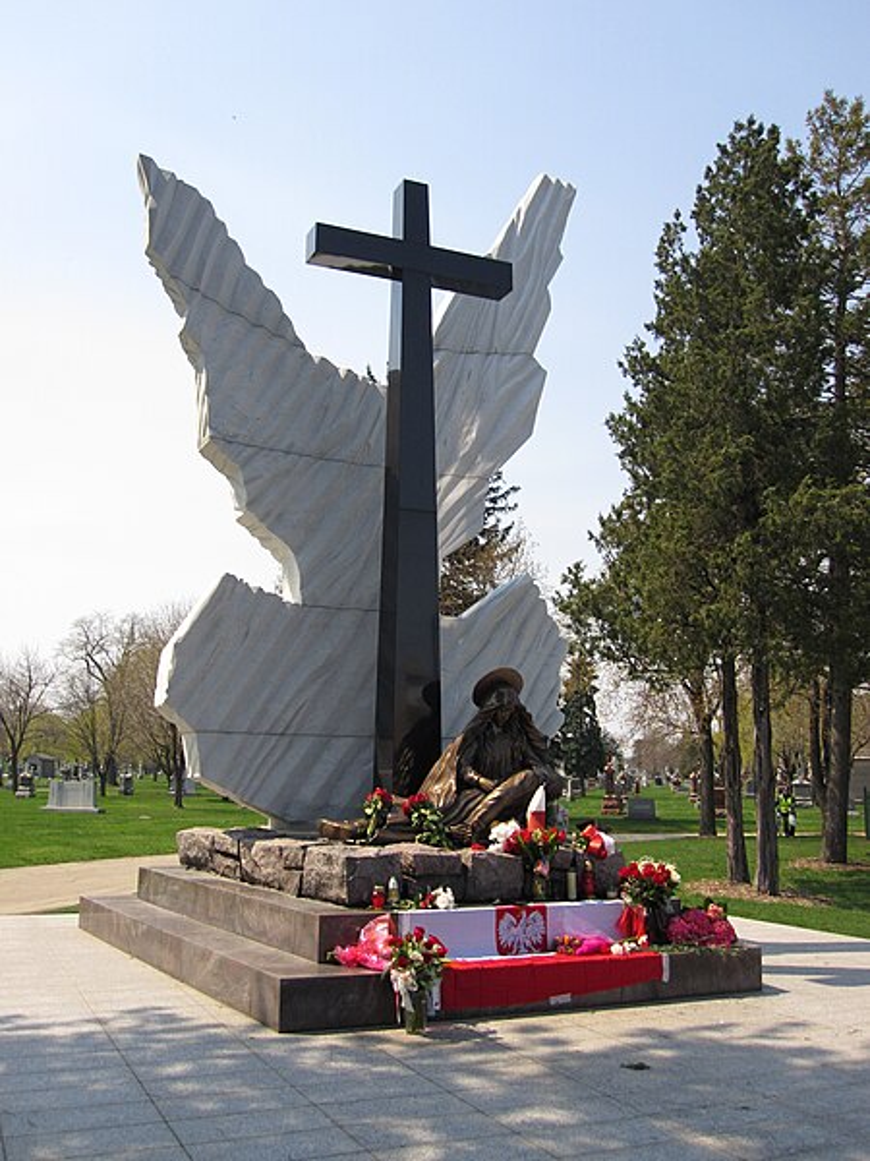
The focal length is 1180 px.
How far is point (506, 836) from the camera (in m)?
8.55
